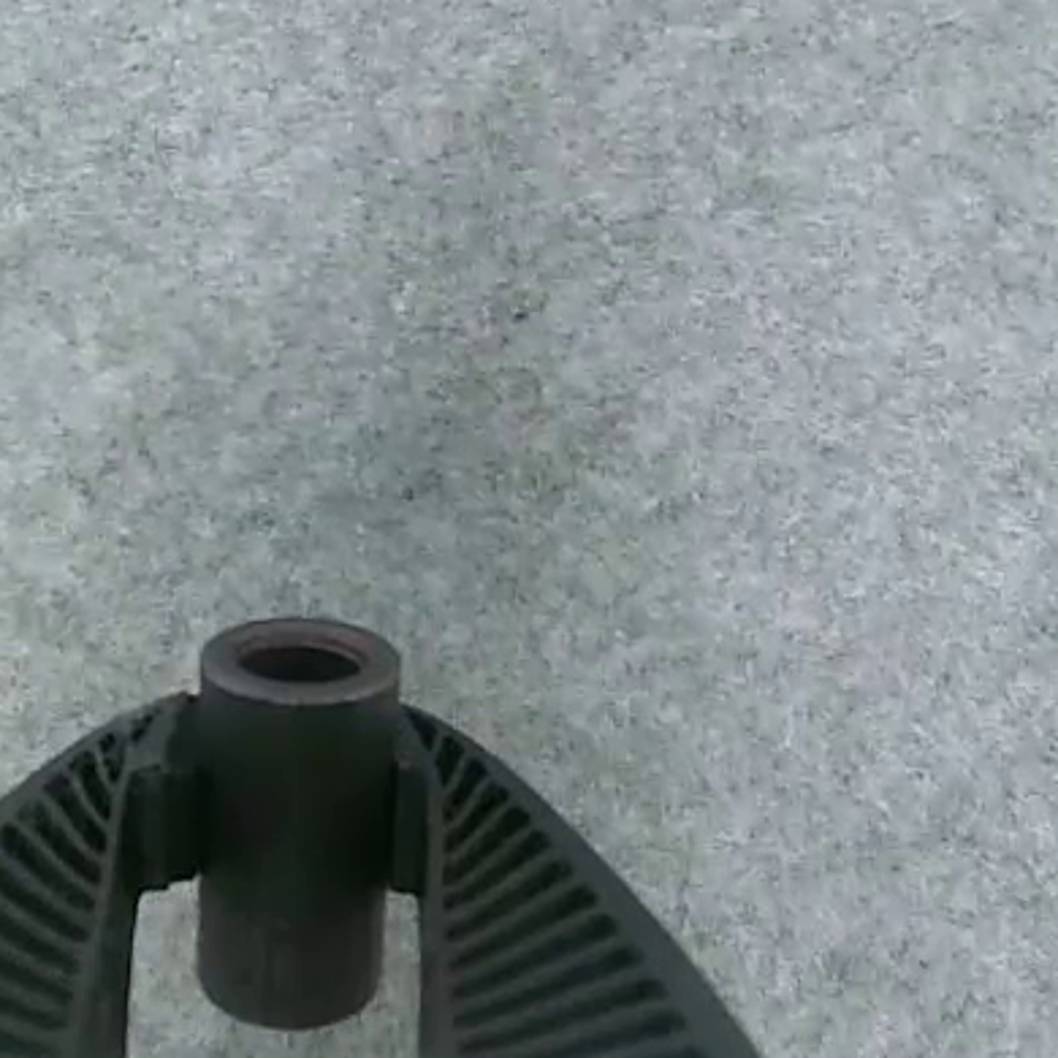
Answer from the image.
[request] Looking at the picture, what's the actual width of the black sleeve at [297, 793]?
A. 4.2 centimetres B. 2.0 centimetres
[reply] B.
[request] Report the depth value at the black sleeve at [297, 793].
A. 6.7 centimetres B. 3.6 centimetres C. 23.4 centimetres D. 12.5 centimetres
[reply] D.
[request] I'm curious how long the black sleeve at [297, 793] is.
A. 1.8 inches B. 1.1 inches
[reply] A.
